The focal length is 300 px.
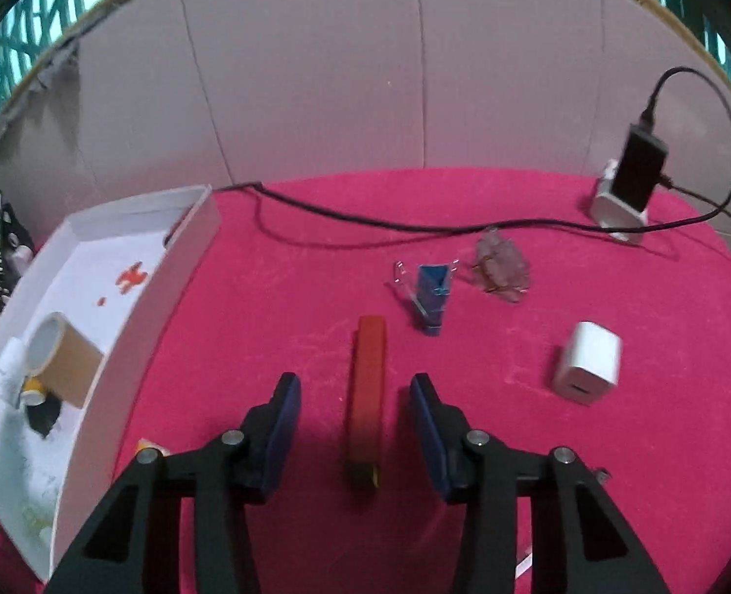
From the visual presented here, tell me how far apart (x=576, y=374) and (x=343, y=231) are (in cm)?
17.2

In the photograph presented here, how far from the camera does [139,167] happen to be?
9.52 inches

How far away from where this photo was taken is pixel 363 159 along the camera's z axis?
0.868 feet

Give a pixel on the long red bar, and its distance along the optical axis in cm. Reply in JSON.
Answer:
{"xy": [367, 396], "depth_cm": 11.6}

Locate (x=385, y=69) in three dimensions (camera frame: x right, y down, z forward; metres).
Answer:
(0.019, -0.190, 0.199)

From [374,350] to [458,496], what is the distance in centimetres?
7.4

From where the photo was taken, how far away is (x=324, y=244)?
0.204 metres

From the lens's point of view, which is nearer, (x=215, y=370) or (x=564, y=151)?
(x=215, y=370)

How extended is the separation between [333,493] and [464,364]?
85 millimetres

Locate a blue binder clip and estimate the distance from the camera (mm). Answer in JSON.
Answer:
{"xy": [432, 289], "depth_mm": 134}

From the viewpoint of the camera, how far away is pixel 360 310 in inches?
6.52

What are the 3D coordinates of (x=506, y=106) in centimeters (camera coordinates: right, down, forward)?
(13.2, -17.6, 21.8)

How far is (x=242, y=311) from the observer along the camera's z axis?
17.2cm

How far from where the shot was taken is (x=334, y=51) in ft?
0.608

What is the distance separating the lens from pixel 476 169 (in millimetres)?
265

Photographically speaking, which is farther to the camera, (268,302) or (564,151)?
(564,151)

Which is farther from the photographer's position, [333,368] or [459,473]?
[333,368]

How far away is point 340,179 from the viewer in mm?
265

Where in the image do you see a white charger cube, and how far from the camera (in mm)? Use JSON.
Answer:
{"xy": [587, 362], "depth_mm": 105}

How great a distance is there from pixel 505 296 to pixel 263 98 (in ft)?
0.813
